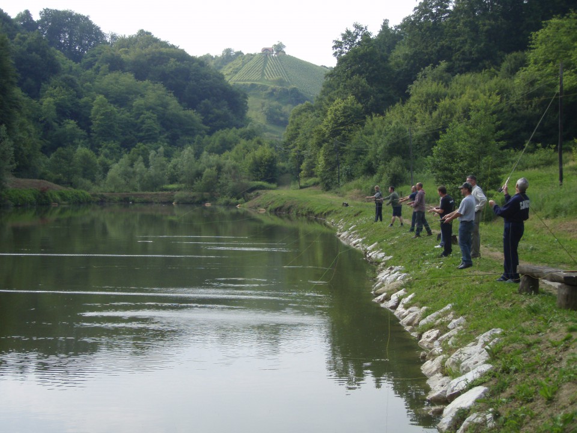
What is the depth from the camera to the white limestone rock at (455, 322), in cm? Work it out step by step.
Edges: (447, 326), (465, 318)
True size across the line of sight ≈ 36.0 cm
Size in pixels = √((465 - 447)² + (326 - 318)²) = 20 px
Focal length ≈ 580 px
Depth = focal length · true size / size in pixels = 580 · 36.0 / 20 = 1044.0 cm
